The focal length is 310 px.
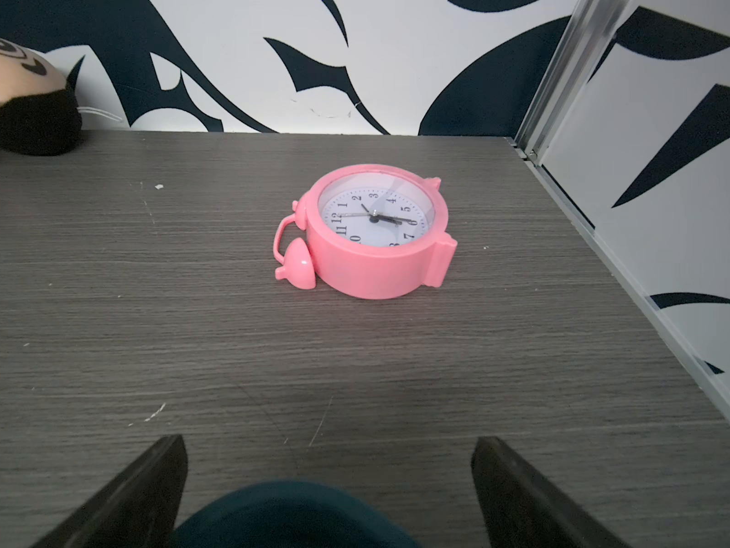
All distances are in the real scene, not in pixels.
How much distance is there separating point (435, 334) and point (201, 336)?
0.506 ft

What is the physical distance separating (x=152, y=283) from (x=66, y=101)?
0.24 m

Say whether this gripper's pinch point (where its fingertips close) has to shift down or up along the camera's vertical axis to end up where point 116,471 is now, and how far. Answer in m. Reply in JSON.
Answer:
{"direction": "down", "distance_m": 0.040}

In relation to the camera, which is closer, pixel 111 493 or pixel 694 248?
pixel 111 493

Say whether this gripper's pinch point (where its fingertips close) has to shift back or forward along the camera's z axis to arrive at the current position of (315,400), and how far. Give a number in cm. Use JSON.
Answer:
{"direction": "forward", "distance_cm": 8.0}

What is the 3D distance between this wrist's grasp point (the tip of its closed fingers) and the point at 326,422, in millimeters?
78

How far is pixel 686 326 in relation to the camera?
0.945ft

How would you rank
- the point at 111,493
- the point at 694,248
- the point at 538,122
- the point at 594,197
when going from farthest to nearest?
the point at 538,122, the point at 594,197, the point at 694,248, the point at 111,493

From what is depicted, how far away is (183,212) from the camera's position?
10.31 inches

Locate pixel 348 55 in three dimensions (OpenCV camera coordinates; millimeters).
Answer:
(-21, -239, 363)

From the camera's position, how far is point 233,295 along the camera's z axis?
21.2 centimetres

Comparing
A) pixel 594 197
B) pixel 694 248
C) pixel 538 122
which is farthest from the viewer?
pixel 538 122

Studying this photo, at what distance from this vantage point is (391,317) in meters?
0.22

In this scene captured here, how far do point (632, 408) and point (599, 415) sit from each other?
0.078 ft

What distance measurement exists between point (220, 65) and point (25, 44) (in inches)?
8.22

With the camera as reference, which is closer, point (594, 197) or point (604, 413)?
point (604, 413)

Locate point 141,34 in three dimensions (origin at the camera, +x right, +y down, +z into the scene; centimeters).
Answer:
(-24.8, -24.7, 31.7)

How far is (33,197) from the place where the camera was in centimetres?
25.3

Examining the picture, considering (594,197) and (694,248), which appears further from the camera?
(594,197)

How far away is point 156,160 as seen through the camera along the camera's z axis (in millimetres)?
315

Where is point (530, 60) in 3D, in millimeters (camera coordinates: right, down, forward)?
(199, -242, 398)

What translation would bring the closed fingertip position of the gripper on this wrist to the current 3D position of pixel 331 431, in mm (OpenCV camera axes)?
(-10, 28, 71)

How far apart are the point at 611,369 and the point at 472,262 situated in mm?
108

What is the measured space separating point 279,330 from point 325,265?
51 millimetres

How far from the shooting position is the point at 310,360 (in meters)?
0.19

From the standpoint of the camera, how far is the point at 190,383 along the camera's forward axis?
17.0 cm

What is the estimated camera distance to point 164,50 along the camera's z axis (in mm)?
329
